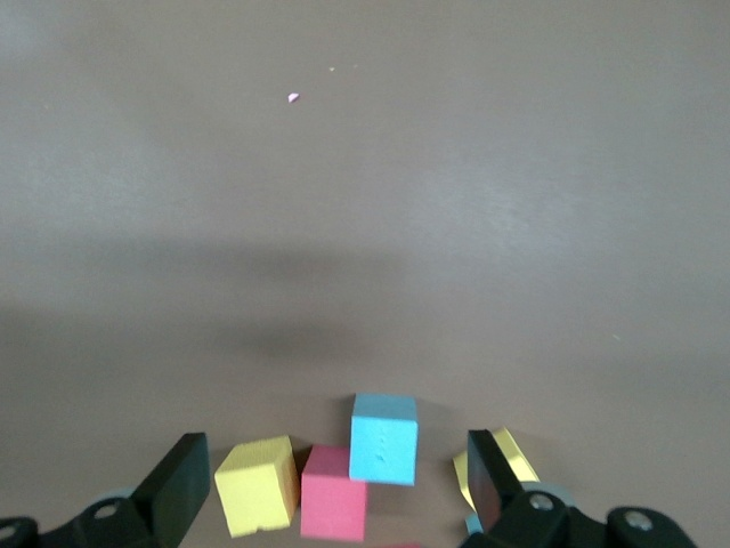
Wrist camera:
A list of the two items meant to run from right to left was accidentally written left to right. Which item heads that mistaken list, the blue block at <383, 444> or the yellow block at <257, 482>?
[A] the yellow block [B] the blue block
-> A
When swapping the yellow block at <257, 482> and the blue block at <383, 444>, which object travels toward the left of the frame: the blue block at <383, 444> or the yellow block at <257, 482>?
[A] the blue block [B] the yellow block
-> A
